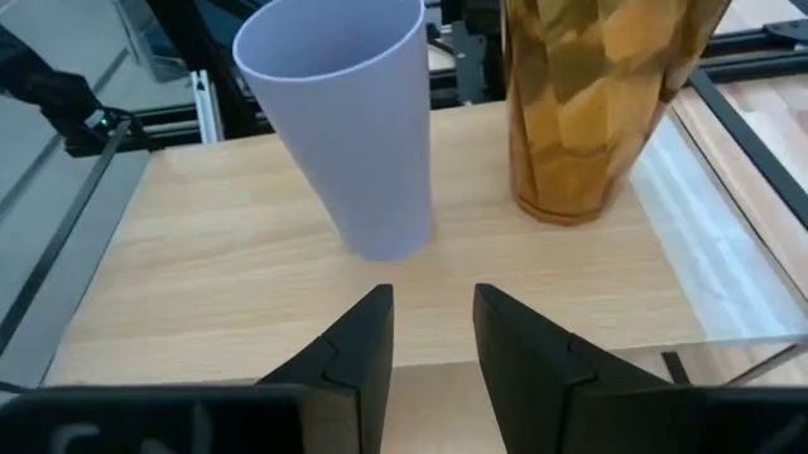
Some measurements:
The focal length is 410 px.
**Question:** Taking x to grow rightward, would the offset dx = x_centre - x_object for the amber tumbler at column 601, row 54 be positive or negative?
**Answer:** negative

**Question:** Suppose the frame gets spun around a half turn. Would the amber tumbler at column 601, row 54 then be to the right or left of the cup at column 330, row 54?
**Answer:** left

